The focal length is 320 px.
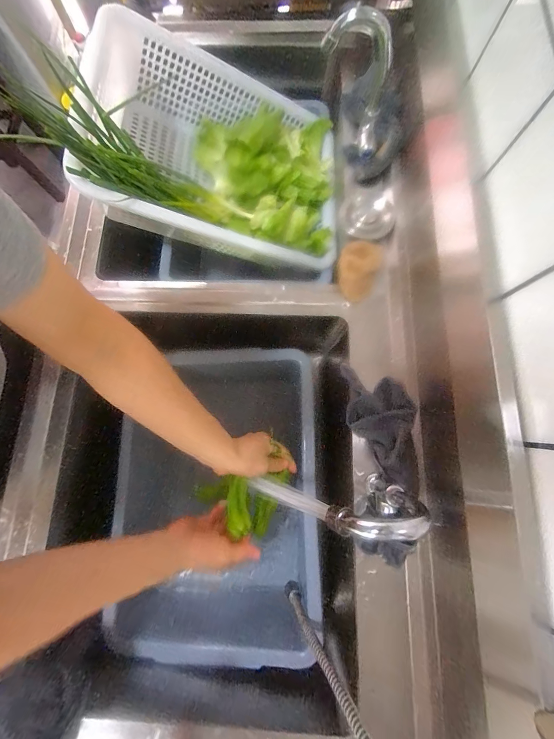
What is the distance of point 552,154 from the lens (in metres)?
0.298

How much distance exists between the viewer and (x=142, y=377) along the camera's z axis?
13.33 inches

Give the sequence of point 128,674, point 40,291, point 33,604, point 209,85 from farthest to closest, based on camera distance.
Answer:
point 209,85 → point 128,674 → point 33,604 → point 40,291

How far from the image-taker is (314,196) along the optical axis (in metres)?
0.595

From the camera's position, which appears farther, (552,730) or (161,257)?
(161,257)

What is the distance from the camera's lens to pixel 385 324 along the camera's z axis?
47.0 cm

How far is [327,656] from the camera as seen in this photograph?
400 mm

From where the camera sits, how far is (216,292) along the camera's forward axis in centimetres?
48.1

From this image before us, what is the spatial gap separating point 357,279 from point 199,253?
0.297 meters

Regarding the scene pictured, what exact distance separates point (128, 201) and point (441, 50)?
635mm

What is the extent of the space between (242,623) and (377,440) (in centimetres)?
36.1

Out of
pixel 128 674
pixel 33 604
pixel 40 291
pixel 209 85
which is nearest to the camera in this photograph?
pixel 40 291

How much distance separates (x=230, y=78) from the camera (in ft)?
1.761

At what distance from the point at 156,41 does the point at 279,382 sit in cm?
61.4

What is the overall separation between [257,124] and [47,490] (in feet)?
2.349

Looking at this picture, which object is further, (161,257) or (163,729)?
(161,257)

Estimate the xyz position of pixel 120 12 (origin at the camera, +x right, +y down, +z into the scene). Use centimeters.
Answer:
(-24.7, -56.7, 44.4)

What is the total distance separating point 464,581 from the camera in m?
0.393

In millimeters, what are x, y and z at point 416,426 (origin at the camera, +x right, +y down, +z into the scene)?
(178, 69, 420)

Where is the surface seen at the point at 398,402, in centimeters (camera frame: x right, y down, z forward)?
(16.1, 4.0, 43.2)

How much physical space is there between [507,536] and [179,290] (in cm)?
67.0

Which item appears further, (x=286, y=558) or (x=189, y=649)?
(x=286, y=558)

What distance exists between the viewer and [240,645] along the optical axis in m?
0.491
